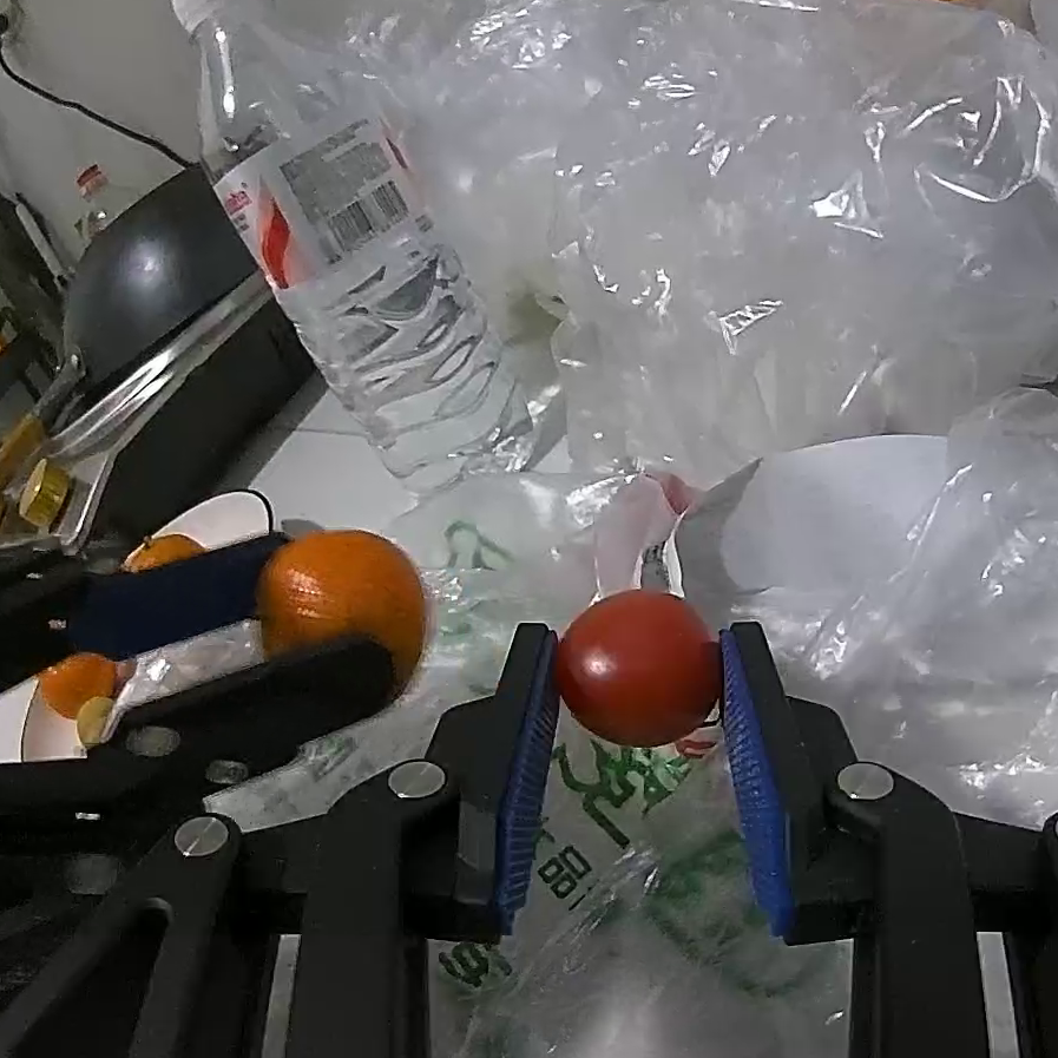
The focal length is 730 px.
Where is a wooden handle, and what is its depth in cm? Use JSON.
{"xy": [27, 433], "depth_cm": 41.4}
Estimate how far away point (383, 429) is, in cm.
26.6
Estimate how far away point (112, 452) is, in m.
0.323
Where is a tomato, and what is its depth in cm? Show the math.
Position in the image: (636, 668)
Edges: (638, 590), (638, 746)
Size in pixels = 746 - 590 = 156 px
True size ≈ 2.6 cm
Depth = focal length · true size / size in pixels = 730 · 2.6 / 156 = 12.2 cm
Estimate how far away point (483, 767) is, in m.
0.082
